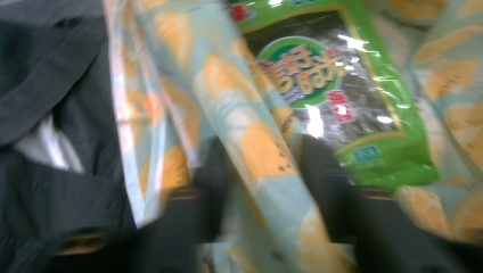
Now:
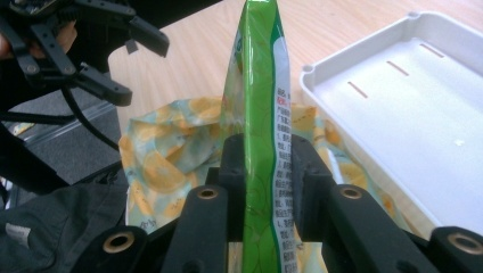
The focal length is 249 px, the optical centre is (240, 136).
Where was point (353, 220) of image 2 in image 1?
on the gripper
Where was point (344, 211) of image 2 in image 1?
on the gripper
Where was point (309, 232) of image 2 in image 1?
on the gripper
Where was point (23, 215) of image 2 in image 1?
out of view
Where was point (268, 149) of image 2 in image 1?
moved
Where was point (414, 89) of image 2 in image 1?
out of view
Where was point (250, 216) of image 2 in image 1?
moved
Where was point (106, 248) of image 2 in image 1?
on the gripper
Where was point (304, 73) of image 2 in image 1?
out of view
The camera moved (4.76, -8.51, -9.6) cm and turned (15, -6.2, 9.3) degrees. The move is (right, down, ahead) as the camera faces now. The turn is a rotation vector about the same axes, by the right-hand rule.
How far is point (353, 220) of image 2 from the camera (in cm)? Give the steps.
In image 1: it moves with the camera, so can't triangulate
Depth by eye ≈ 5.9 cm
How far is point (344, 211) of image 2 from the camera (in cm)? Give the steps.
In image 1: it moves with the camera, so can't triangulate
Depth by eye ≈ 6.3 cm
